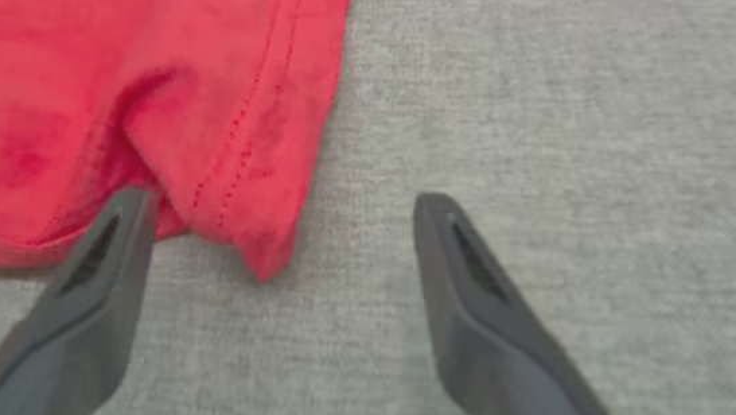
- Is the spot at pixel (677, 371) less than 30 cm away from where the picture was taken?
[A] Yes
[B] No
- [A] Yes
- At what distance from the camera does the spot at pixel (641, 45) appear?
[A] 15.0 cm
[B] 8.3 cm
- [A] 15.0 cm
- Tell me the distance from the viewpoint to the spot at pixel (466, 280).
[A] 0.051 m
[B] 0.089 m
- [B] 0.089 m
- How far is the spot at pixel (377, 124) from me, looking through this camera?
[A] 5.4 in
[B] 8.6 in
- [A] 5.4 in
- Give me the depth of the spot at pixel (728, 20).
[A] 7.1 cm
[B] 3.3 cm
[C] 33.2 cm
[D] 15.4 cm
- [D] 15.4 cm
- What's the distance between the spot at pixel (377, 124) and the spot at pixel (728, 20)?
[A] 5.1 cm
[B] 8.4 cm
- [B] 8.4 cm
